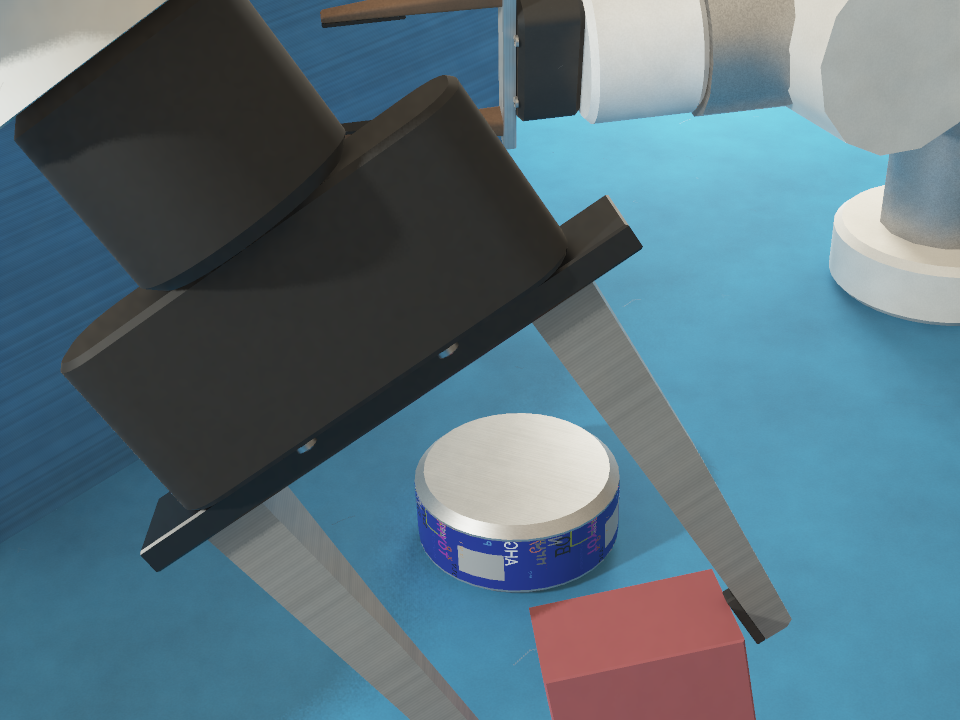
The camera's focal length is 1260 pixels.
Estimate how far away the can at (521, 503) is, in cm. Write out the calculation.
Actual size ≈ 8.2 cm
Opposite edges: (416, 503), (618, 503)
Apparent size = 618 - 416 = 202 px
Depth = focal length · actual size / apparent size = 1260 · 8.2 / 202 = 51.1 cm
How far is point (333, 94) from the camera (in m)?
0.622
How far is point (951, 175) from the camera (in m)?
0.646
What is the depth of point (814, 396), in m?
0.616
